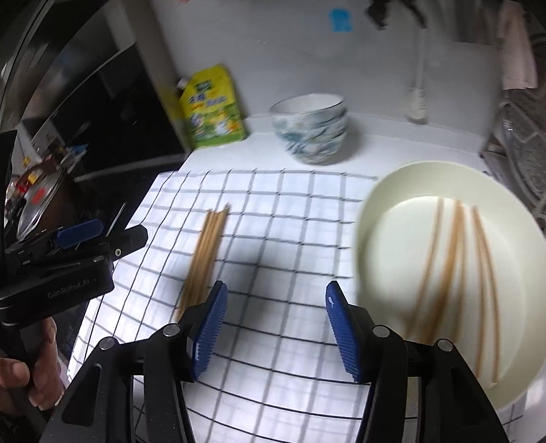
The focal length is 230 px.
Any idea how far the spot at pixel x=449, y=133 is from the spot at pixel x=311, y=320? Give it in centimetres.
44.8
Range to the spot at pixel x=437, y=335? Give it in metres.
0.158
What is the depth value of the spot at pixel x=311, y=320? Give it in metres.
0.221
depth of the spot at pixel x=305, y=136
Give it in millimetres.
309
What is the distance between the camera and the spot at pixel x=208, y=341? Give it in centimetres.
7.9
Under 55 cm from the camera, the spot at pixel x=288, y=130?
yes
